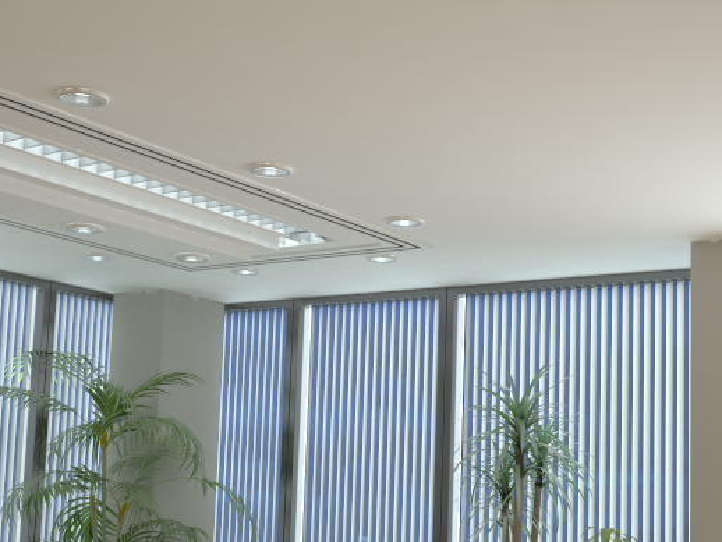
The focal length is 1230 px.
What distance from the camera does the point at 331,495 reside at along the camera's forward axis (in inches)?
401

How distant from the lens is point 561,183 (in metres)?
6.56

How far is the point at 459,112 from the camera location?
543 cm

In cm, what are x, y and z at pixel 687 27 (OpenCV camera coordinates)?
(114, -85, 443)

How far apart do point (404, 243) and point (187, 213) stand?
1.56m

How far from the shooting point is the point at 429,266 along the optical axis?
898 cm

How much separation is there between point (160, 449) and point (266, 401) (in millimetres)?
1504

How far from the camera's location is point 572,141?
19.1 feet

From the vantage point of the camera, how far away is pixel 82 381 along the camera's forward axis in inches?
380

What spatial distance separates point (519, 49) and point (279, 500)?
6443mm

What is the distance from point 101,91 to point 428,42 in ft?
4.96

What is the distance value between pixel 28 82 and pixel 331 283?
191 inches

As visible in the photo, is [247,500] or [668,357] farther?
[247,500]

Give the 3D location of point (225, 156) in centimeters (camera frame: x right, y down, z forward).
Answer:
(-69, -58, 624)

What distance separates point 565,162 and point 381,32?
190 cm

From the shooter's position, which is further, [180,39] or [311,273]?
[311,273]

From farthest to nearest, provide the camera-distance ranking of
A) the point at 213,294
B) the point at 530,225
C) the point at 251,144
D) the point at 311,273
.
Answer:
the point at 213,294
the point at 311,273
the point at 530,225
the point at 251,144

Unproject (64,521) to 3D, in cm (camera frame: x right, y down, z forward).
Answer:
(-250, 212, 1019)

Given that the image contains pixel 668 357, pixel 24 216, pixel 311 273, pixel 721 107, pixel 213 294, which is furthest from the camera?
pixel 213 294

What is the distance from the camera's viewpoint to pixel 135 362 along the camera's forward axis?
34.1 ft

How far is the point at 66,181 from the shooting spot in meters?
6.54

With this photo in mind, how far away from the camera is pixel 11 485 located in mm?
9770

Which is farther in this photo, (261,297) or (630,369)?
(261,297)
